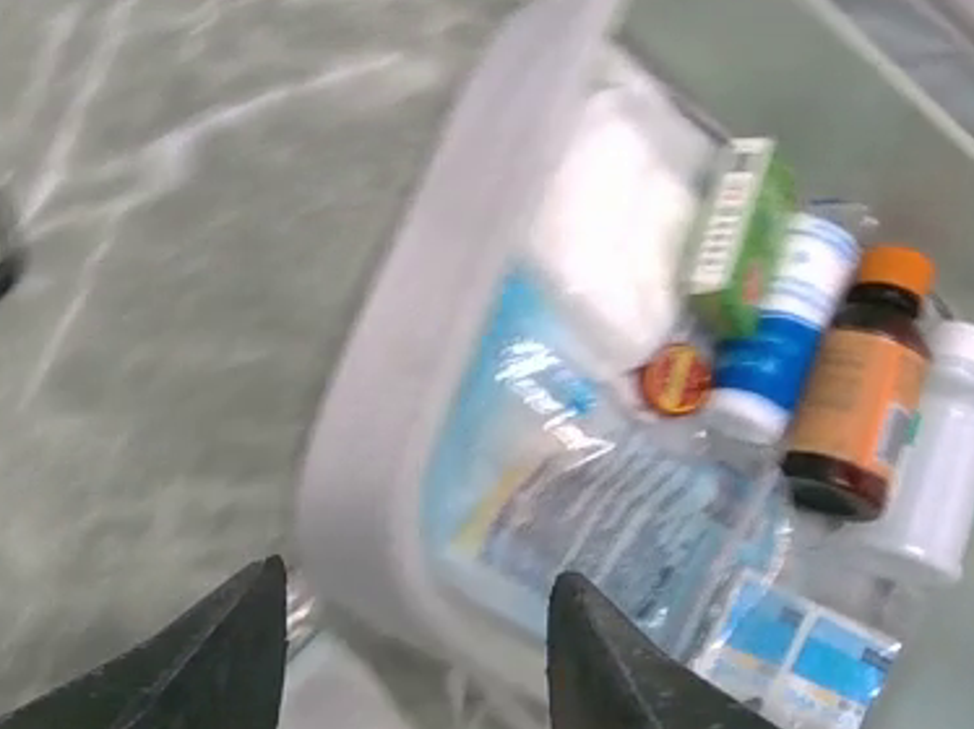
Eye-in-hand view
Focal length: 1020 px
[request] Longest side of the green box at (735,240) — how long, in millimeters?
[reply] 66 millimeters
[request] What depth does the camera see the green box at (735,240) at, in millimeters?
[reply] 333 millimeters
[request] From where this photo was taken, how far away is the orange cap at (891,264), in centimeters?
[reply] 37.5 centimeters
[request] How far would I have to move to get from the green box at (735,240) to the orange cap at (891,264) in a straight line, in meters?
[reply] 0.082 meters
